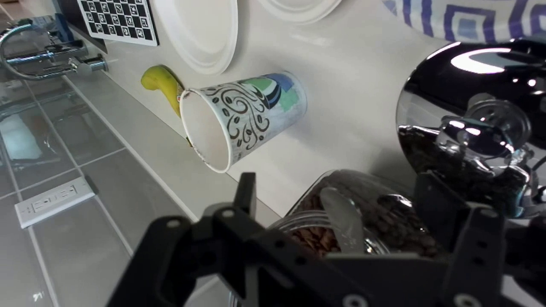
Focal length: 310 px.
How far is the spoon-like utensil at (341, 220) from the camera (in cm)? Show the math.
Real size ~ 2.1 cm
Endpoints: (331, 225), (361, 213)
Size in the image = sqrt((361 - 331)**2 + (225 - 213)**2) = 32 px
Distance from the camera = focal length * real size / size in the image = 310 * 2.1 / 32 = 20.3 cm
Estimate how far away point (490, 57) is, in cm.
18.8
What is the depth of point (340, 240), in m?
0.201
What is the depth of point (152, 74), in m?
0.589
